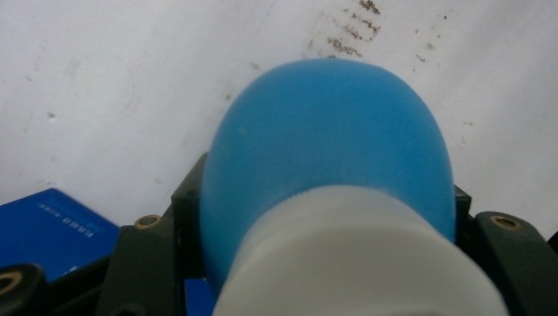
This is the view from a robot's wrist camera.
Of pixel x=352, y=57 and pixel x=125, y=258, which has the smaller depth?
A. pixel x=352, y=57
B. pixel x=125, y=258

B

Say the depth of pixel x=74, y=181.
A. 0.247 meters
B. 0.349 meters

A

How far away from the viewer does pixel x=204, y=105 sit?
A. 0.113 meters
B. 0.161 meters
C. 0.230 meters
D. 0.079 meters

C

Say the depth of pixel x=419, y=29.
A. 0.364 meters
B. 0.213 meters
C. 1.065 meters
D. 0.622 meters

B

